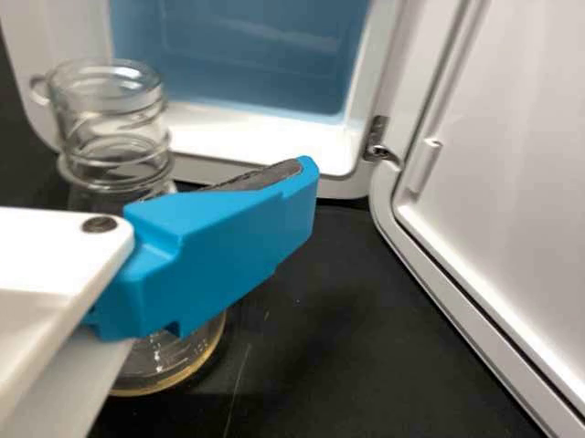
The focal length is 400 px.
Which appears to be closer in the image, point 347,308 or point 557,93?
point 557,93

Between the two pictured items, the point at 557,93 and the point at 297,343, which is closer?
the point at 557,93

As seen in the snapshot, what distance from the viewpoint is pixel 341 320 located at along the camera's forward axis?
0.232 metres

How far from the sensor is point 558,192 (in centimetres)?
17.2

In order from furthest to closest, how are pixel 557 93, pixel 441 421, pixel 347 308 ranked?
1. pixel 347 308
2. pixel 441 421
3. pixel 557 93

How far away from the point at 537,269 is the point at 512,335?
3.5 cm

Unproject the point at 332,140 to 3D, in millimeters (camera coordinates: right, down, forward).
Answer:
(38, -69, 343)

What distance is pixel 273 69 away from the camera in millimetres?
344

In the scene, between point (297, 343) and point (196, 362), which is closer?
point (196, 362)

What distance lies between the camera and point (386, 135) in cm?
26.8

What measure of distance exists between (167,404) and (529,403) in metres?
0.170

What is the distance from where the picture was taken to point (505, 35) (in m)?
0.186

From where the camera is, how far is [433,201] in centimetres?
23.9

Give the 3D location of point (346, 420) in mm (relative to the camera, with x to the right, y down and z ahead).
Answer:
(27, 94, 188)

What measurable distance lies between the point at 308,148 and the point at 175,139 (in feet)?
0.349

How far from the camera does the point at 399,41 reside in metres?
0.242

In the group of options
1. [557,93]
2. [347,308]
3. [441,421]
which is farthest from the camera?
[347,308]

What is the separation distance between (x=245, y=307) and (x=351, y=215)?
0.411 ft

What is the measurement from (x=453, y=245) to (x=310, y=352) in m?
0.101

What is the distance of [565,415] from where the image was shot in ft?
0.576

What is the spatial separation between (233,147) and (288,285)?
0.415 ft

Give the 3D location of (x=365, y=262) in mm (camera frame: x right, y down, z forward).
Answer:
(53, 29, 274)

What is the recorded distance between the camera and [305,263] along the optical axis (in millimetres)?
264
